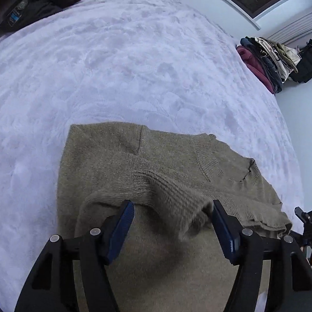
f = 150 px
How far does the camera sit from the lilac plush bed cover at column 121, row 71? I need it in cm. 20.5
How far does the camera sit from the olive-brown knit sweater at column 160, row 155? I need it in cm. 17.9
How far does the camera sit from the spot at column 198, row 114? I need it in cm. 23.8
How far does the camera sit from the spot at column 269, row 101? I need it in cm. 49.0
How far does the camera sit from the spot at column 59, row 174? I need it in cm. 12.8
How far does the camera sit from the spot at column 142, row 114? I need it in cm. 20.0
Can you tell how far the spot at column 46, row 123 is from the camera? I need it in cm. 14.1
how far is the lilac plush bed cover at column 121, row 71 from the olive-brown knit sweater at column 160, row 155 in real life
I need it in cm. 15.0
